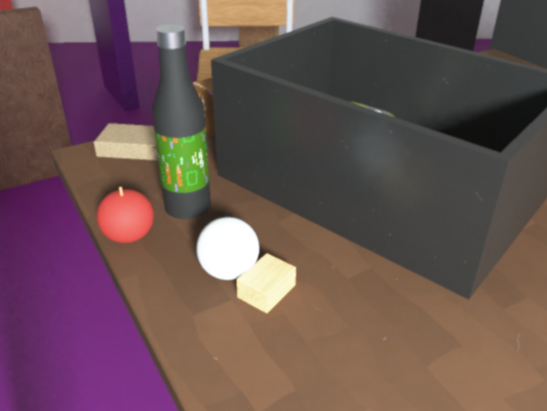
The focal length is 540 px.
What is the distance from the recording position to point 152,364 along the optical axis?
161.7cm

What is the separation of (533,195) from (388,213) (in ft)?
0.627

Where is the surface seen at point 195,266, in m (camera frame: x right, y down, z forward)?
(-0.088, 0.069, 0.619)

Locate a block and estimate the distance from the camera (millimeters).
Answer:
[266,283], 558 millimeters

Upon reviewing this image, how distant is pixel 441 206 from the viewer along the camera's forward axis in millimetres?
547

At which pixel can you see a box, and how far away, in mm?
(127,142), 803 mm

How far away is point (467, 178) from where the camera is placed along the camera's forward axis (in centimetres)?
51.3

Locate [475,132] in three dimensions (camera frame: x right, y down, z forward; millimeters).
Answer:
(284, -103, 755)

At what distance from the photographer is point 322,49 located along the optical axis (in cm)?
83.8

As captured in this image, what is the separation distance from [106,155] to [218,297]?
34.8 cm

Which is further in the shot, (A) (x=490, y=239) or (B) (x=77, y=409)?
(B) (x=77, y=409)

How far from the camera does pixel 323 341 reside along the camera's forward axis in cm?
53.0

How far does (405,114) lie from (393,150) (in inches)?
11.20

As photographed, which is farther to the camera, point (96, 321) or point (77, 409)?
point (96, 321)

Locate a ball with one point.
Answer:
(227,248)

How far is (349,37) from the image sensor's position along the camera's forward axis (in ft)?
2.705

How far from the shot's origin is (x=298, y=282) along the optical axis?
1.963ft

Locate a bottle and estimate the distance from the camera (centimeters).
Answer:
[180, 131], 62.1 centimeters

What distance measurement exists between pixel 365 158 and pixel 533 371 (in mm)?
263

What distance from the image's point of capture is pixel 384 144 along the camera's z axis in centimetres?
56.1

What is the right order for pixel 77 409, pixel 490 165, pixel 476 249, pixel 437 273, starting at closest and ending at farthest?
pixel 490 165, pixel 476 249, pixel 437 273, pixel 77 409
